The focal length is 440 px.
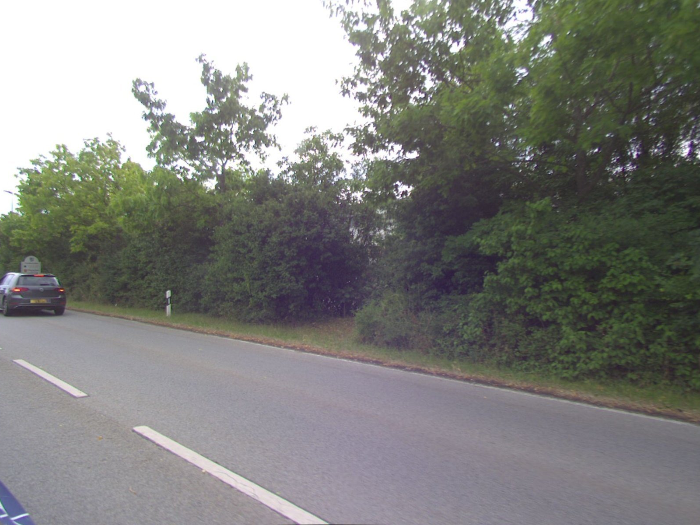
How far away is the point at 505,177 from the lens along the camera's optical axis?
961cm

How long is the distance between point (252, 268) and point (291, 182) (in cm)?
527

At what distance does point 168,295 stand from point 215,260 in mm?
3390

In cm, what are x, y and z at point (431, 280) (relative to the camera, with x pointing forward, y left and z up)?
(1033, -191, -41)

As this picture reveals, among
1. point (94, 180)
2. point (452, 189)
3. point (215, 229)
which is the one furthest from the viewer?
point (94, 180)

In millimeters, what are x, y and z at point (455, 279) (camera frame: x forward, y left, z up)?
(9441, -2245, -360)

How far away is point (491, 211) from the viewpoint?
389 inches

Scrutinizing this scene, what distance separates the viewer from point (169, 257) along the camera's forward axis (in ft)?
52.6

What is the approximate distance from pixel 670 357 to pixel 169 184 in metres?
13.4

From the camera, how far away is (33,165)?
794 inches

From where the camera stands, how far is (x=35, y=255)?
30.4 meters

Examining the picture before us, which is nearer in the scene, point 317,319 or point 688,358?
point 688,358

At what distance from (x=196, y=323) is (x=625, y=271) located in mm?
11748

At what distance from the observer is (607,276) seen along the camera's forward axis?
259 inches

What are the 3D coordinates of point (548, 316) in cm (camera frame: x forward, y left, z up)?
(684, -303, -80)

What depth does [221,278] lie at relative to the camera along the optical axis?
13.8 m

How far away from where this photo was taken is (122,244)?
70.0 feet

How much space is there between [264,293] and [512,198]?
7470 mm

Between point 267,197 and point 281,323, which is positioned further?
point 267,197

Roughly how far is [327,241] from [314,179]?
3.77 metres

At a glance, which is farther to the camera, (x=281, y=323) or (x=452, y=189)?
(x=281, y=323)

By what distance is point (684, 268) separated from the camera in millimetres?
5678

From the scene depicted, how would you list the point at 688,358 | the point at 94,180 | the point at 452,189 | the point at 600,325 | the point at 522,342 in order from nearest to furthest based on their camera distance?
the point at 688,358 → the point at 600,325 → the point at 522,342 → the point at 452,189 → the point at 94,180
